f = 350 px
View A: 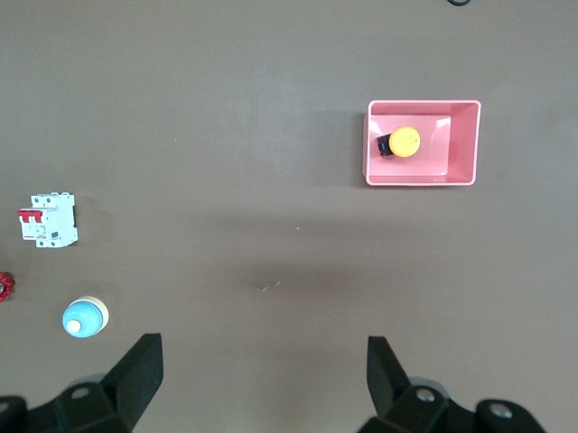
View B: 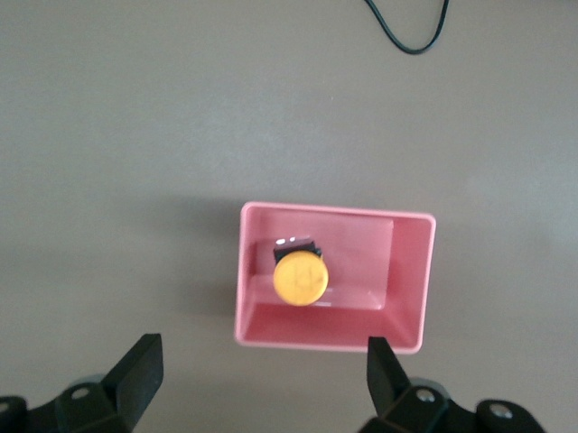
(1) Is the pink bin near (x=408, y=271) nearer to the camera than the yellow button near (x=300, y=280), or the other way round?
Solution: yellow button
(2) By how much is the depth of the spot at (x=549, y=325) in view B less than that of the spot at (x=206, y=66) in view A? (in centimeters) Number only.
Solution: 16.2
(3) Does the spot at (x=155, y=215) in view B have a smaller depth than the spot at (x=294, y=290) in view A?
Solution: Yep
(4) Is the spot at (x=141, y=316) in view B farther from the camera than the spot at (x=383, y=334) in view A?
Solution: Nope
